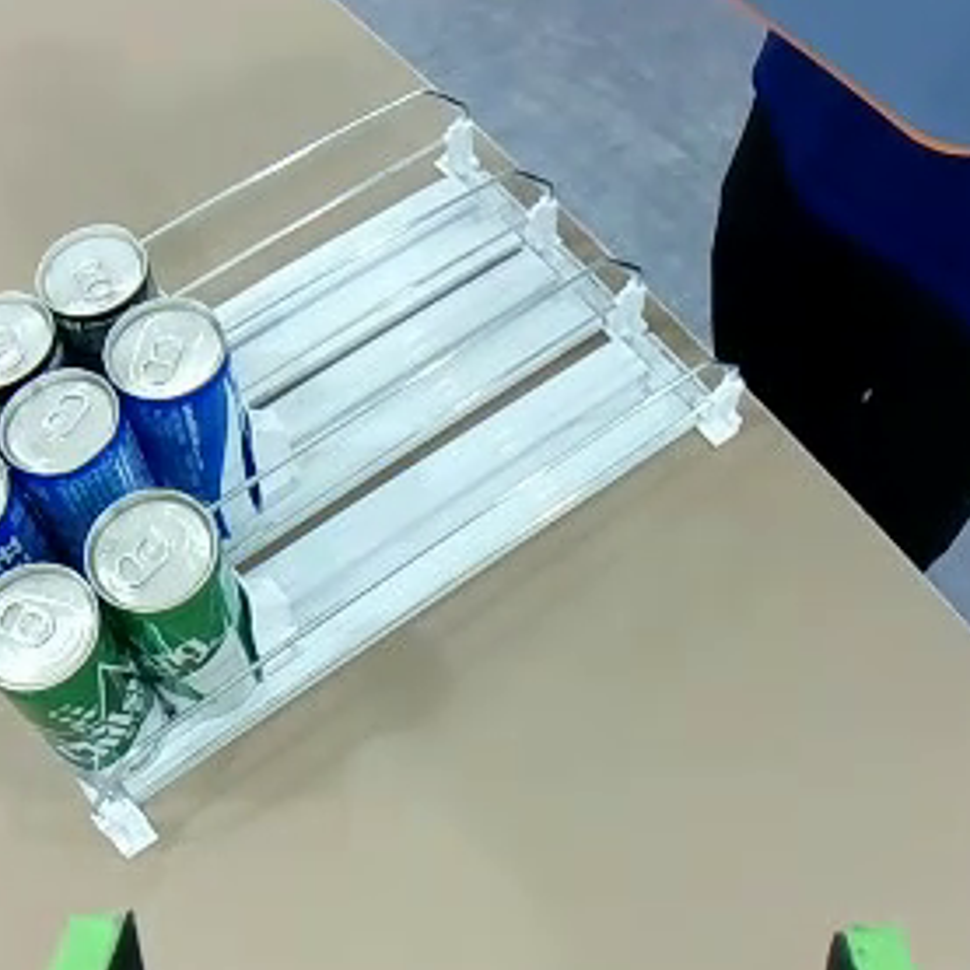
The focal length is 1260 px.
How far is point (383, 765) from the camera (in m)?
0.578
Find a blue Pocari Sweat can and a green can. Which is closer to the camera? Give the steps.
Blue Pocari Sweat can: pixel (169, 376), depth ≈ 49.9 cm
Green can: pixel (36, 639), depth ≈ 45.1 cm
Comparison: 45.1 < 49.9
Closer: green can
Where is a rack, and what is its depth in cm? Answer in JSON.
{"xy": [449, 362], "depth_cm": 66.0}
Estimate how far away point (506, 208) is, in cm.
69.8
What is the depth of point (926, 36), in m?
0.381
